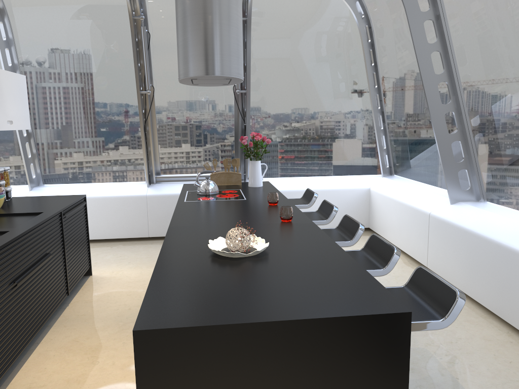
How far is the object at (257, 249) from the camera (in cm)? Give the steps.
Edges: (207, 245), (269, 244)
Physical span ≈ 33.9 cm
Span in the image = √((269 - 207)² + (245 - 244)²) = 62 px
Focal length ≈ 450 px
Depth = focal length × physical span / span in the image = 450 × 33.9 / 62 = 246.0 cm
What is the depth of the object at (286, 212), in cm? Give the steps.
Edges: (286, 205), (286, 222)
Physical span ≈ 11.6 cm
Span in the image = 222 - 205 = 17 px
Depth = focal length × physical span / span in the image = 450 × 11.6 / 17 = 307.1 cm
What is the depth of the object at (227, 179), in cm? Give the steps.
Edges: (210, 178), (241, 178)
Physical span ≈ 35.2 cm
Span in the image = 241 - 210 = 31 px
Depth = focal length × physical span / span in the image = 450 × 35.2 / 31 = 511.0 cm
